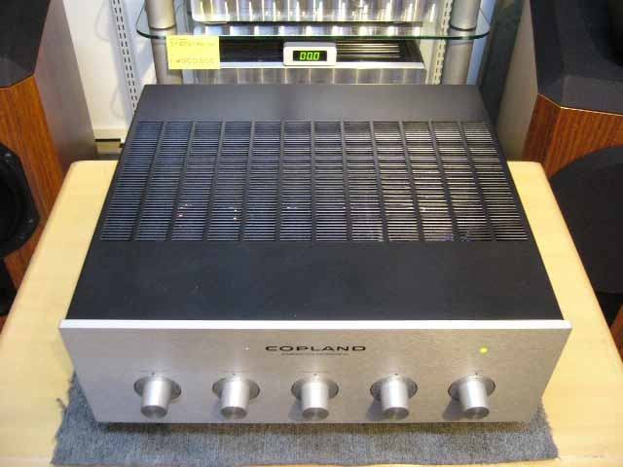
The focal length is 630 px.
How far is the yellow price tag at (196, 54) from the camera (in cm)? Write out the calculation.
Opposite edges: (166, 52), (220, 52)
Physical span: about 9.3 cm
Span in the image = 220 - 166 = 54 px
Depth = focal length * physical span / span in the image = 630 * 9.3 / 54 = 108.5 cm
